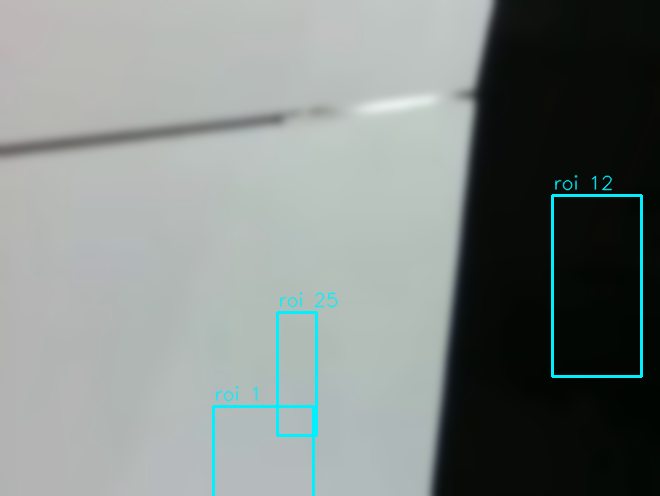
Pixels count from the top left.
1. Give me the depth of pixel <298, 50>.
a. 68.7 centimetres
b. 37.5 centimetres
a.
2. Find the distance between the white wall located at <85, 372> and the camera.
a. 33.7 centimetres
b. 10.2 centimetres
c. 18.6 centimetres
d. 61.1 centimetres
d.
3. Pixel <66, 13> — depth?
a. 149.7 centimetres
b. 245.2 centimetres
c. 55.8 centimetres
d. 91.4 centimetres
c.
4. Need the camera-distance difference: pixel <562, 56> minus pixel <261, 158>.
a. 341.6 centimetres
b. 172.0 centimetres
b.
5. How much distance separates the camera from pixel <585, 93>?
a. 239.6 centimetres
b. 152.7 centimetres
a.
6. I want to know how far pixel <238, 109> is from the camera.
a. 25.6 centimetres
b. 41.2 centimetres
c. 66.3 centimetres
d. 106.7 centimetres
c.
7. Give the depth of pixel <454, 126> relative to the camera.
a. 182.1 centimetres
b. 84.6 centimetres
b.
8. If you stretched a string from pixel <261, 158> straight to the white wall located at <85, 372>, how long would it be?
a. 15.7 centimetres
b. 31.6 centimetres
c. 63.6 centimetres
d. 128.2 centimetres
a.
